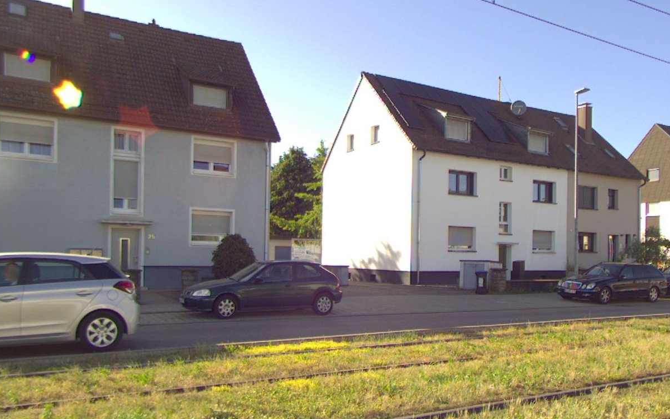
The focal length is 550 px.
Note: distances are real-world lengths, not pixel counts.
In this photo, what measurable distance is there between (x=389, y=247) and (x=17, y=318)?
2237 centimetres

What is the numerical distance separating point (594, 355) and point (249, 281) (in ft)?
26.6

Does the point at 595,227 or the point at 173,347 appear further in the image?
the point at 595,227

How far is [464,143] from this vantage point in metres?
29.8

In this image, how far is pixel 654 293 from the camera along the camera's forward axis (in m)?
21.1

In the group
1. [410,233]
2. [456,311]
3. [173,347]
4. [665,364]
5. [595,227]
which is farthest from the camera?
[595,227]

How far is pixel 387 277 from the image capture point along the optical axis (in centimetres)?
2878

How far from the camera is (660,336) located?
371 inches

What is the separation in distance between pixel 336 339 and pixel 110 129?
50.4 feet

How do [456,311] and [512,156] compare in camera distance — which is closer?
[456,311]

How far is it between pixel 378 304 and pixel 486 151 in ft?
52.8

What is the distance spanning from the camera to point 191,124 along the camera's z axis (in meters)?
22.3

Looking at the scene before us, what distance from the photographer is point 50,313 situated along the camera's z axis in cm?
795

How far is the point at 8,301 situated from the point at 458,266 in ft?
63.7

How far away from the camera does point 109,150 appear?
21049 millimetres

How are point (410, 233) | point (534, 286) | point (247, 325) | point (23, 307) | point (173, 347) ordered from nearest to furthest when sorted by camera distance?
1. point (23, 307)
2. point (173, 347)
3. point (247, 325)
4. point (534, 286)
5. point (410, 233)

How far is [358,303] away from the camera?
16.7 meters

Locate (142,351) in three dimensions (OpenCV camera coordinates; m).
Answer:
(-3.00, 2.14, 8.52)

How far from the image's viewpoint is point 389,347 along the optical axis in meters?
8.60

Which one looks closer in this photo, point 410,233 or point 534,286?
point 534,286

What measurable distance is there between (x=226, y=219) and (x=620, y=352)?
695 inches

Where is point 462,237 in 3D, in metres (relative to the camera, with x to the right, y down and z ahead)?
(6.85, 1.45, 29.45)

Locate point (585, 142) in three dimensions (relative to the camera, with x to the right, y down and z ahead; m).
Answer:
(17.04, -4.39, 37.48)
